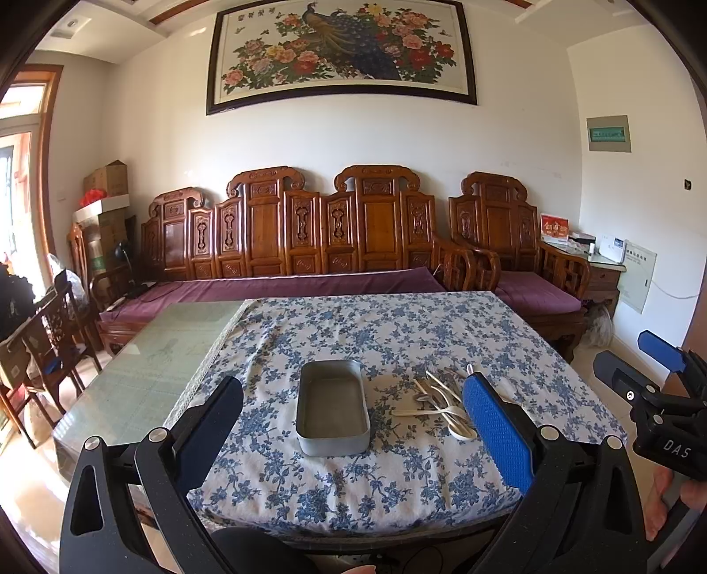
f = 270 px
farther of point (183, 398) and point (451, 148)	Point (451, 148).
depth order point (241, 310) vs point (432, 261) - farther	Point (432, 261).
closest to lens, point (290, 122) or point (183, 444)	Point (183, 444).
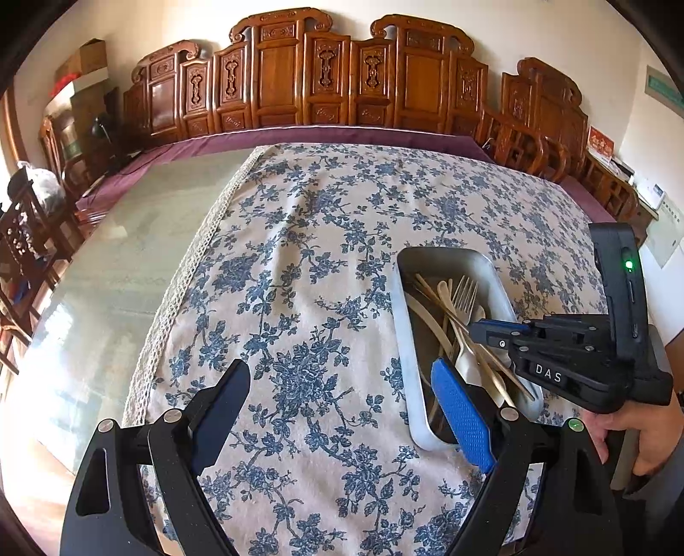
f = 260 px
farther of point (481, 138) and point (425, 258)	Point (481, 138).
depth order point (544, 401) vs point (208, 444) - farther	Point (544, 401).
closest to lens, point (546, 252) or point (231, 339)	Point (231, 339).
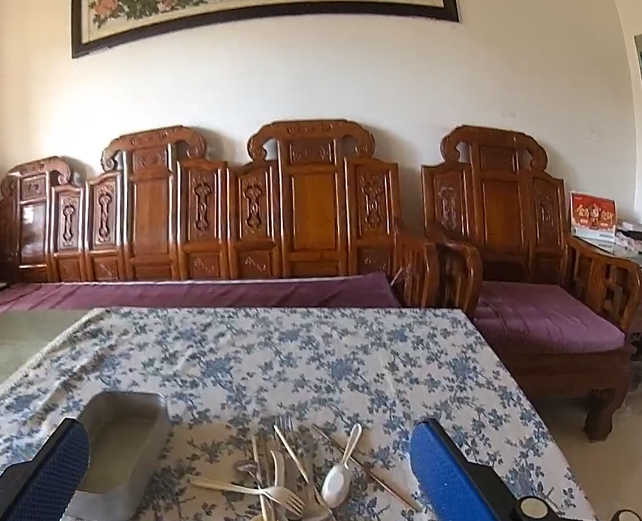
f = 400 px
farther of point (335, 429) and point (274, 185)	Point (274, 185).
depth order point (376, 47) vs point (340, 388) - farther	Point (376, 47).
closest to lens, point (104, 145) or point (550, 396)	Point (550, 396).
